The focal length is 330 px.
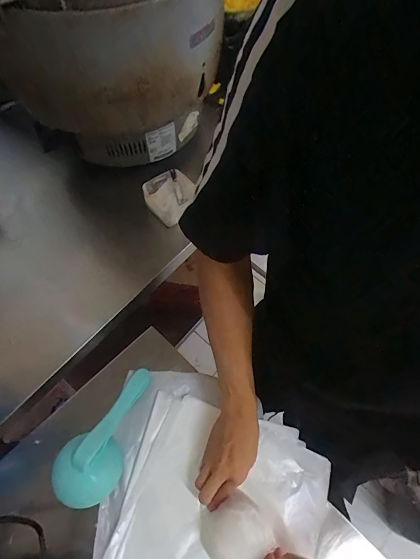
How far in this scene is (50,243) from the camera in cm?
82.6

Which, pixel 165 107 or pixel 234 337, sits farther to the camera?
pixel 165 107

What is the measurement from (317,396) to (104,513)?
359 millimetres

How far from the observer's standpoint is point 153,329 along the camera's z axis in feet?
2.037

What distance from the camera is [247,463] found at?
18.22 inches

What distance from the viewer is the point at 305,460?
512 millimetres

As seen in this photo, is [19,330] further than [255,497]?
Yes

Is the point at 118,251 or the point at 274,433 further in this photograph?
the point at 118,251

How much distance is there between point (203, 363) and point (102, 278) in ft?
2.226

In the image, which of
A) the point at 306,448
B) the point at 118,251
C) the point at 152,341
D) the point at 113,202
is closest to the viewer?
the point at 306,448

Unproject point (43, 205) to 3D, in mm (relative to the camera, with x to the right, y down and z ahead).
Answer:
(-541, -241, 1081)

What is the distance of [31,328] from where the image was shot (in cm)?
90.3

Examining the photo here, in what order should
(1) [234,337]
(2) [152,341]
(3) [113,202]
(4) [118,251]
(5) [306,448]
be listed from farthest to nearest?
(4) [118,251], (3) [113,202], (2) [152,341], (5) [306,448], (1) [234,337]

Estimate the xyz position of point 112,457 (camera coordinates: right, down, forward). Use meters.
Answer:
(-0.146, 0.267, 0.499)

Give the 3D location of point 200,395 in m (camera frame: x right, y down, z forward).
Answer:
(-0.016, 0.194, 0.553)

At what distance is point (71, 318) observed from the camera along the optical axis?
3.198ft

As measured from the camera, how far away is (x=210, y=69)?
2.074 ft

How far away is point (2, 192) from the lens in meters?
0.978

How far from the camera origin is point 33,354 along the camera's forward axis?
0.943 meters

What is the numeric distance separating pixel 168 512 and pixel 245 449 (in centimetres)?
15.0

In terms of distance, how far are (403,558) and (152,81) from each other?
60.32 inches

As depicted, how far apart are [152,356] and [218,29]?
604 millimetres

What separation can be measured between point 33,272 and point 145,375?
1.572 feet
